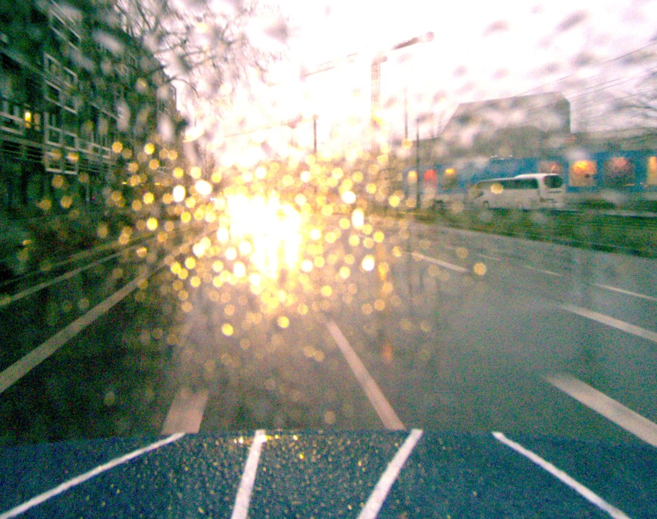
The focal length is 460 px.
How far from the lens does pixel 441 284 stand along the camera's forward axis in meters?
8.79

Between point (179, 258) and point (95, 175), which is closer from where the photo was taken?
point (179, 258)

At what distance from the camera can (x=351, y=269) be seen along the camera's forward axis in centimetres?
1056

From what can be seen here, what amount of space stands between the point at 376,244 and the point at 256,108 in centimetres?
1116

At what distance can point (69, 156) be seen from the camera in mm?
27789

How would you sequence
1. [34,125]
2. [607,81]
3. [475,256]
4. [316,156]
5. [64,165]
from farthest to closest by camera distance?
[316,156] → [64,165] → [34,125] → [607,81] → [475,256]

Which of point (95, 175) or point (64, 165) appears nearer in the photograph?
point (64, 165)

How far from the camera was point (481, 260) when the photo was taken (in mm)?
11638

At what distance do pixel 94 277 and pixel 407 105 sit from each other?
2237 cm

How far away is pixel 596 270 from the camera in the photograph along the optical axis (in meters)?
14.7

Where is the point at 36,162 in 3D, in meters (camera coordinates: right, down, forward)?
(-15.28, -4.96, 21.70)

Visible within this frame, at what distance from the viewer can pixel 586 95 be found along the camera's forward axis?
13.8m

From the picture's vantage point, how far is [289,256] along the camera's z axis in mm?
12723

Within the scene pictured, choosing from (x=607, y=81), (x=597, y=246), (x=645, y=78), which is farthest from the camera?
(x=645, y=78)

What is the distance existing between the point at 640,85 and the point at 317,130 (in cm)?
2804

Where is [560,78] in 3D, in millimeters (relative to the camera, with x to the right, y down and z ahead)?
(6865, -5536, 14624)

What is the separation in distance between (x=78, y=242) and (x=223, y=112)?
940 cm

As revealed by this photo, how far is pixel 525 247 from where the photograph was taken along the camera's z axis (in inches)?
562

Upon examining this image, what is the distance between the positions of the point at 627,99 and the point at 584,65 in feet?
109

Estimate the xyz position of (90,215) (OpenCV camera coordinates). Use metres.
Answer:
(-18.52, -3.26, 33.32)

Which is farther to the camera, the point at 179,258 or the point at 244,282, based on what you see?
the point at 179,258

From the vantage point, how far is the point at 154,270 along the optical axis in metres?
10.6

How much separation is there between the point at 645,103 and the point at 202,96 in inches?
1470
